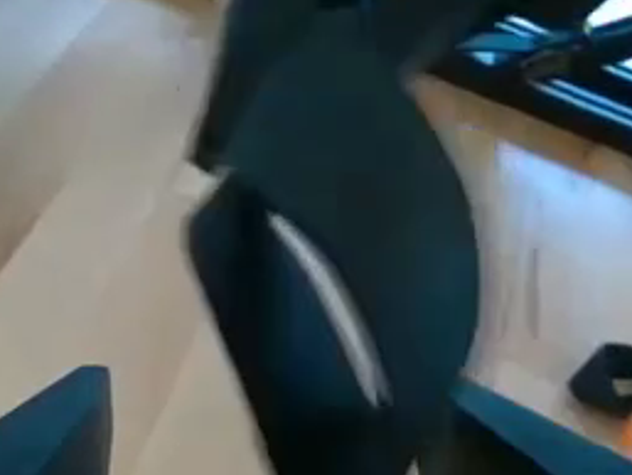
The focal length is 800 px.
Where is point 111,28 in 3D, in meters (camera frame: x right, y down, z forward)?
(-0.128, -0.130, 0.486)

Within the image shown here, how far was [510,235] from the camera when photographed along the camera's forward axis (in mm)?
476

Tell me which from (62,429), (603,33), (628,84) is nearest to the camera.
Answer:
(62,429)

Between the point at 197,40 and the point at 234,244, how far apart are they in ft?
1.44

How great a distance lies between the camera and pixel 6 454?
73 mm

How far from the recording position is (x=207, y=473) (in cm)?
31.9

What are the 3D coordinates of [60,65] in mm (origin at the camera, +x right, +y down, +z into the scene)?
(-149, -100, 449)

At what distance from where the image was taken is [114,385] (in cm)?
33.0

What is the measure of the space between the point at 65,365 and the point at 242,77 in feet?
0.88

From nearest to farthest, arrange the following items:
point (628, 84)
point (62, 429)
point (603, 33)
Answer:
point (62, 429) → point (603, 33) → point (628, 84)

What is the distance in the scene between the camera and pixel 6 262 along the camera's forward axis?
13.82 inches

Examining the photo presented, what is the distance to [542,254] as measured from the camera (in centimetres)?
47.5

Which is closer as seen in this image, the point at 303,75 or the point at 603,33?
the point at 303,75

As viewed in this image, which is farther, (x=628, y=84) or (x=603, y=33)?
(x=628, y=84)

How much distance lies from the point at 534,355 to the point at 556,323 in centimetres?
2.9

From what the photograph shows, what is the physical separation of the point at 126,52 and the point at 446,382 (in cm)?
43.2

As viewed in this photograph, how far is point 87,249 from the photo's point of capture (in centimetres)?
37.1

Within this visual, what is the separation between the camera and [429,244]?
0.08 meters

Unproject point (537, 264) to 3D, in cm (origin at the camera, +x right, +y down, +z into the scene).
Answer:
(12.0, 1.6, 46.7)

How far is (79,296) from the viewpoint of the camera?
0.35m
